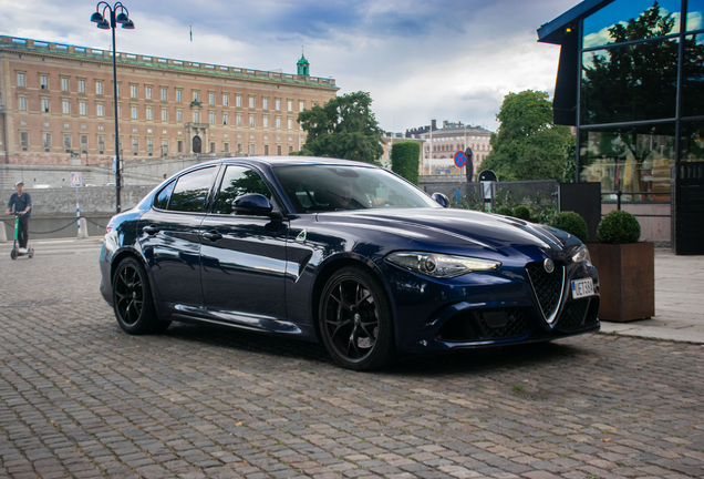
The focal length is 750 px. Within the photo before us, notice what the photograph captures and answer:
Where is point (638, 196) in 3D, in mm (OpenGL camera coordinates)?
(7239, 1078, -19094)

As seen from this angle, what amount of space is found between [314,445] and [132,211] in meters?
4.43

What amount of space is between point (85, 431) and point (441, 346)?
2094 millimetres

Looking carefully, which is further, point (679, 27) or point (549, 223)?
point (679, 27)

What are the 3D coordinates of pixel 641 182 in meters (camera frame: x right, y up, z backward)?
(7.35, 1.45, -19.16)

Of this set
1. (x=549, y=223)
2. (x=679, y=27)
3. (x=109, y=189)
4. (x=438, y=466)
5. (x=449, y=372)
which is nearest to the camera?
(x=438, y=466)

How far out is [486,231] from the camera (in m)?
4.99

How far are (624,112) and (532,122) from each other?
47196 millimetres

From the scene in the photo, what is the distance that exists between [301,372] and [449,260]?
1302 mm

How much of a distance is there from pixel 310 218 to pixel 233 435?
6.76ft

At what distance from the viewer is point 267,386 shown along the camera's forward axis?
470 cm

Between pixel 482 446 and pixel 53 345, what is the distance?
4409 mm

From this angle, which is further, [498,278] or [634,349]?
[634,349]

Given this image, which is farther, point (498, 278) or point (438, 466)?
point (498, 278)

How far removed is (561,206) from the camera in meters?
13.6

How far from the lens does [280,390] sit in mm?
4566

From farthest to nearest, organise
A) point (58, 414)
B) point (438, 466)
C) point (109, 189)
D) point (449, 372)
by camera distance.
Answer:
point (109, 189)
point (449, 372)
point (58, 414)
point (438, 466)

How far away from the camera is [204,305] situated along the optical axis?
6.08 metres

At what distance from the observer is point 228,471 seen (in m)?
3.14

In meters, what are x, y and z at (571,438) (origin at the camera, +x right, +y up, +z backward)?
(1.02, -0.92, -3.49)

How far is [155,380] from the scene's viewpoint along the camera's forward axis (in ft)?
16.3

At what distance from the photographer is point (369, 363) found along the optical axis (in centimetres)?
492

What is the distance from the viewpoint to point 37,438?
12.2 ft
